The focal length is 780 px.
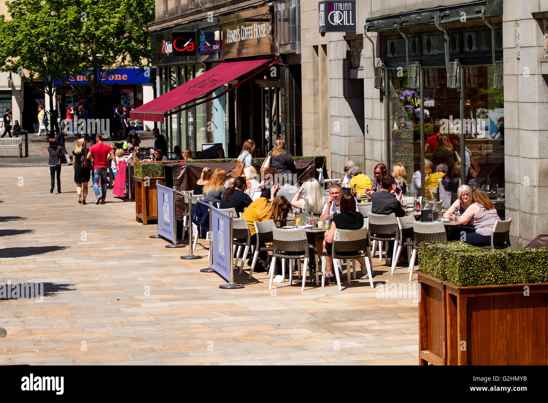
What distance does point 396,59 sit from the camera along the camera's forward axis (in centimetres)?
1742

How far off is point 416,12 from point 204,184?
5463 millimetres

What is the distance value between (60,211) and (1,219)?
1.82 m

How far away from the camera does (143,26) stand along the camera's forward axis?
44.9 meters

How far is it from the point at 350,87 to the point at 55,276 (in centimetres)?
999

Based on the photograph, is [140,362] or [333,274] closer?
[140,362]

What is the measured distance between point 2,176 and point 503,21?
22.9 metres

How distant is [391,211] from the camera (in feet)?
43.6

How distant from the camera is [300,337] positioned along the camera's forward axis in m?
9.11

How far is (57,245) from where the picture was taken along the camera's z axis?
1577 cm

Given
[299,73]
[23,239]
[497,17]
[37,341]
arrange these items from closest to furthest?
[37,341] → [497,17] → [23,239] → [299,73]

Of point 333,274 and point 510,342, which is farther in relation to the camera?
point 333,274

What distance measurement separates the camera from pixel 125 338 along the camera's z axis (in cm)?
909

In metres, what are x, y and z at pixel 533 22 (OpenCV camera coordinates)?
(4.07, -2.80, 12.31)

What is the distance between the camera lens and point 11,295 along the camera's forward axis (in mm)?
11414

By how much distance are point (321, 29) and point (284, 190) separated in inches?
215

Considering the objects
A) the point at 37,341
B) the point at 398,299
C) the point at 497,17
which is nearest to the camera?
the point at 37,341

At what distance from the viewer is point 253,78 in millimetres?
27141

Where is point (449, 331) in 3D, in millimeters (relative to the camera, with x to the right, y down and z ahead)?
(1547, 1143, 6891)

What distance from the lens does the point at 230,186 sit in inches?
572

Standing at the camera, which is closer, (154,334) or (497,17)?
(154,334)

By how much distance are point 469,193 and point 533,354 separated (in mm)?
5456

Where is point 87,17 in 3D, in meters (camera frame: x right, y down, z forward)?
(-10.33, -10.21, 43.41)
